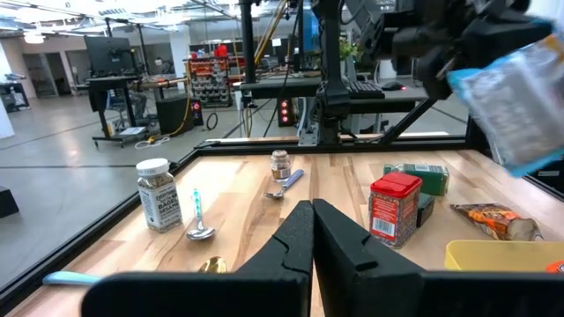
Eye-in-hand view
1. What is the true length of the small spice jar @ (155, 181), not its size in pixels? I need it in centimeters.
11.5 centimeters end to end.
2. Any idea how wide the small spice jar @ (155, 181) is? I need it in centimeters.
About 5.1 centimeters, judging by the image.
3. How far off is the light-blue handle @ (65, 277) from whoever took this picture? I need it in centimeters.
34.4 centimeters, roughly.
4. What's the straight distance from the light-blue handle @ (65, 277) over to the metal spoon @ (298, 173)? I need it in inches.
16.6 inches
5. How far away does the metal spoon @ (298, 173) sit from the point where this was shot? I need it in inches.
Maybe 24.4 inches.
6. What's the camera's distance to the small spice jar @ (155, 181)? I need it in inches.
Close to 16.7 inches.
